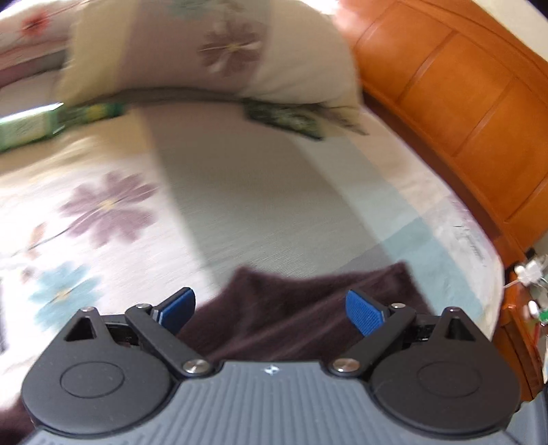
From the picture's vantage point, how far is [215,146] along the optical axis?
0.343 m

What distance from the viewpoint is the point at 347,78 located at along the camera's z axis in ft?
1.609

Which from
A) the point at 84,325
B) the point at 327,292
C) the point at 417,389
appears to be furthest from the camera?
the point at 327,292

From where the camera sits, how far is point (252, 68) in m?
0.384

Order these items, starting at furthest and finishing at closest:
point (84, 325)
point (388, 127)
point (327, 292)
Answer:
point (388, 127)
point (327, 292)
point (84, 325)

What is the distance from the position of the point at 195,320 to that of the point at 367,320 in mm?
134

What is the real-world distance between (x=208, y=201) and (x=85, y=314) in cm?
21.0

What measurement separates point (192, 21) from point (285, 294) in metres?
0.416

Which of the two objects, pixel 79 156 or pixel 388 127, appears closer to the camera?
pixel 79 156

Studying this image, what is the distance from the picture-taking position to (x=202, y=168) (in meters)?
0.308

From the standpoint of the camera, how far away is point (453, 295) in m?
0.336

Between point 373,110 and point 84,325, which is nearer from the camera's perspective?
point 84,325

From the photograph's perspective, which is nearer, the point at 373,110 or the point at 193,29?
the point at 193,29

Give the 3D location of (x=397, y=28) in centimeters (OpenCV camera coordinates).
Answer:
(44.3, -70.9, 60.1)

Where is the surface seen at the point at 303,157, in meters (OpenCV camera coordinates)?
(0.053, -0.116, 0.405)

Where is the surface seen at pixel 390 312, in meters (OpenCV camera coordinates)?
(0.052, 0.036, 0.097)

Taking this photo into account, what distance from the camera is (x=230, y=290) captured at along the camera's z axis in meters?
0.212

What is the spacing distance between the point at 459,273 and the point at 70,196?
60.9cm

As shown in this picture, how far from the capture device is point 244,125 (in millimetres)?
402

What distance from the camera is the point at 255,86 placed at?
1.365 feet

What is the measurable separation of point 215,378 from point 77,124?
396 mm

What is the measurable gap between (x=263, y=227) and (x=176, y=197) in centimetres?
10.4

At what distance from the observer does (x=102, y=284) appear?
0.604 feet
